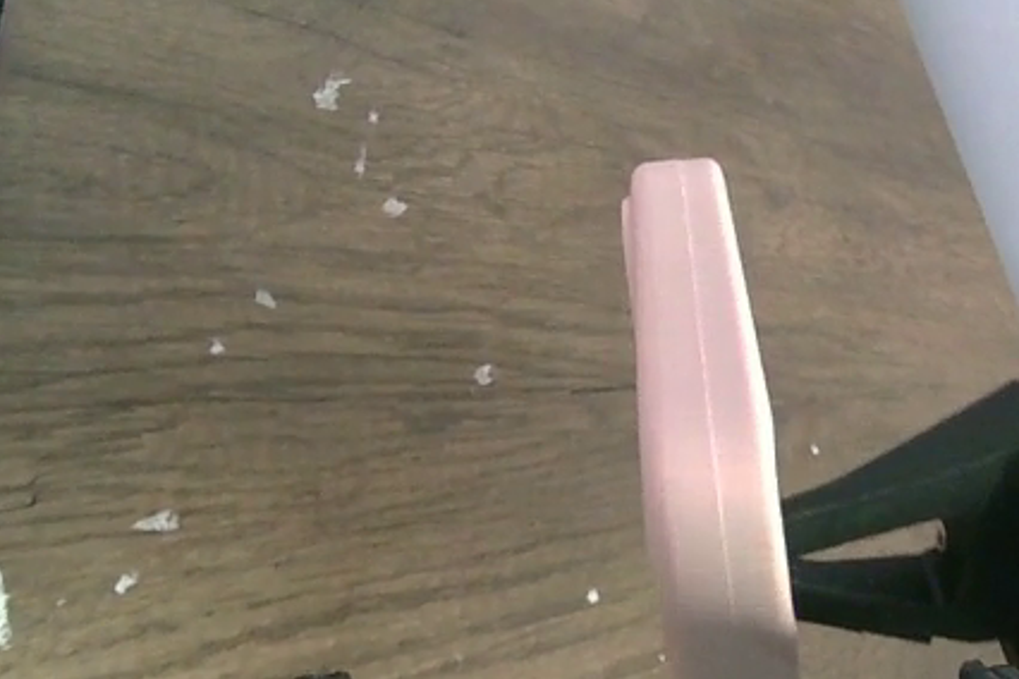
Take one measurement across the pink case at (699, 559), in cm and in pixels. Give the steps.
Physical span ~ 1.2 cm
Edge pixels: (654, 564), (783, 550)
Span in the image = sqrt((783 - 654)**2 + (564 - 550)**2) = 130 px
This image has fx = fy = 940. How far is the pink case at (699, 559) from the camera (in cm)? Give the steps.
Distance from the camera = focal length * physical span / span in the image = 940 * 1.2 / 130 = 8.7 cm
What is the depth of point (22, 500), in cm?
22.3
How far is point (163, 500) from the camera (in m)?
0.243
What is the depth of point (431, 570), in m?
0.288
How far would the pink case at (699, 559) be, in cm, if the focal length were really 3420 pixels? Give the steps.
Distance from the camera = focal length * physical span / span in the image = 3420 * 1.2 / 130 = 31.6 cm
